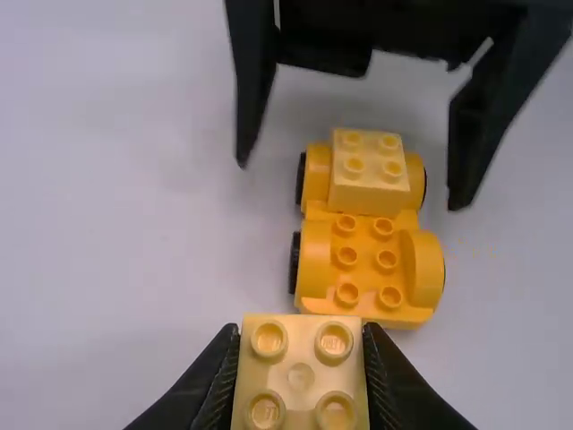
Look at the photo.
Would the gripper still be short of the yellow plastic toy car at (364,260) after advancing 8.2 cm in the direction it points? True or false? false
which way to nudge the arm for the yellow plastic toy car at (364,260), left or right right
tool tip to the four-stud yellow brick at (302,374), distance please approx. 1 cm
